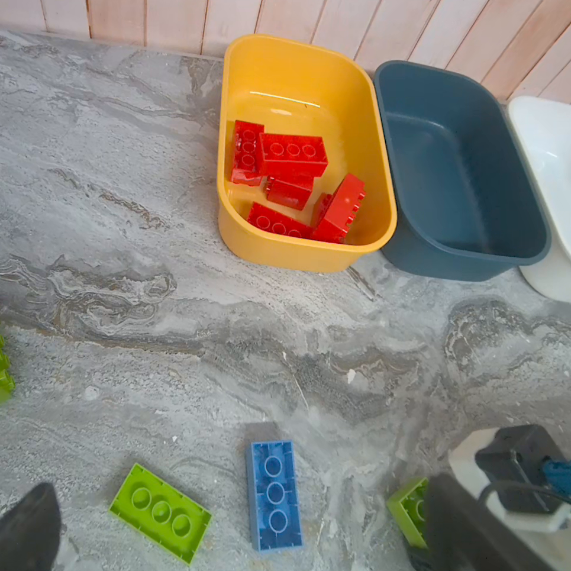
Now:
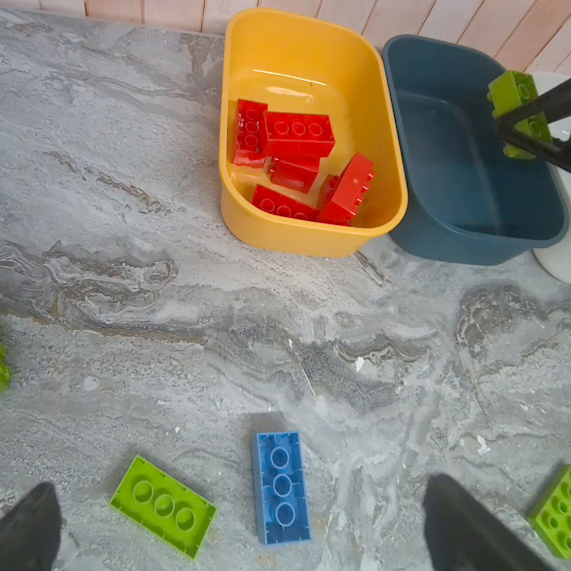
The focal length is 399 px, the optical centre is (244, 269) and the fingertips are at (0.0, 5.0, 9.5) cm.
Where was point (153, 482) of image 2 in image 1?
[151, 489]
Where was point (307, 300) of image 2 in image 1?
[301, 314]
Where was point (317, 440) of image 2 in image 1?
[309, 450]
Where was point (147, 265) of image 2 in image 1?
[146, 279]
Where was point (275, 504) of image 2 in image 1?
[268, 511]
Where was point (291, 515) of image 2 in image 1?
[284, 522]
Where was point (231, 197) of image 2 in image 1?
[228, 215]
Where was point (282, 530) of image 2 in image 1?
[275, 536]
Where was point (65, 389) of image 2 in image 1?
[67, 398]
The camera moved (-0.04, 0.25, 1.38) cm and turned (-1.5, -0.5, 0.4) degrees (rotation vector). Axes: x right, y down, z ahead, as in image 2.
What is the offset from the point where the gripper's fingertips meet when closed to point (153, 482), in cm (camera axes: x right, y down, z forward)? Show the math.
Same point in image 1: (151, 489)
Lens distortion: small
Without the rotation = (151, 489) rotated by (1.5, 0.5, -0.4) degrees = (157, 476)
Disparity in y = 476 - 482 = -6 px, too small to triangulate
Depth by eye ~ 26.5 cm
Right of the camera ~ -6.0 cm
Down from the camera ~ 13.2 cm
Offset = (right, down, depth) - fingertips = (-6.0, 13.2, 26.5) - (0.0, 5.0, 9.5) = (-6.0, 8.2, 17.0) cm
Between the fingers? no
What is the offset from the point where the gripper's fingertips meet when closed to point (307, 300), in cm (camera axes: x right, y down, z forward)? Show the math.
Same point in image 1: (301, 314)
Lens distortion: small
Without the rotation = (301, 314) rotated by (1.5, 0.5, -0.4) degrees = (305, 303)
Disparity in y = 303 - 300 = 3 px, too small to triangulate
Depth by eye ~ 35.3 cm
Right of the camera = (x - centre x) * depth / focal length = (307 - 244) * 35.3 / 399 = 5.6 cm
Down from the camera = (y - centre y) * depth / focal length = (300 - 269) * 35.3 / 399 = 2.7 cm
Offset = (right, down, depth) - fingertips = (5.6, 2.7, 35.3) - (0.0, 5.0, 9.5) = (5.6, -2.3, 25.8) cm
Between the fingers? no
